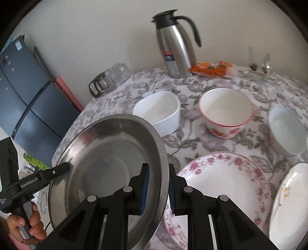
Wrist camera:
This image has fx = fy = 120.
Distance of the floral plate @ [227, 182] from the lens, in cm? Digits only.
17
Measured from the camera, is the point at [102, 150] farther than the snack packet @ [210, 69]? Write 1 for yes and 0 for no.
0
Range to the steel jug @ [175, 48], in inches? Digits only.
13
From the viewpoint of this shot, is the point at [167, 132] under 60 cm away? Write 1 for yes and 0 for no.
1
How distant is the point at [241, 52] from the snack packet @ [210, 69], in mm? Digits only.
221
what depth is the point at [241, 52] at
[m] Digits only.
0.31
